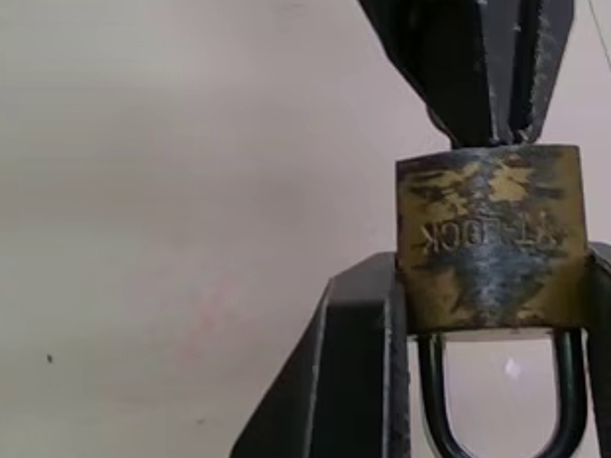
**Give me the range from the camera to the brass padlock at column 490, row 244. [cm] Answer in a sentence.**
It's 9 cm away.

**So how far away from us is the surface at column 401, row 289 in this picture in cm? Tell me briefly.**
9 cm or so.

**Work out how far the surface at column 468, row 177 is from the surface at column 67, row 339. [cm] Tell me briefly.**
Looks like 11 cm.

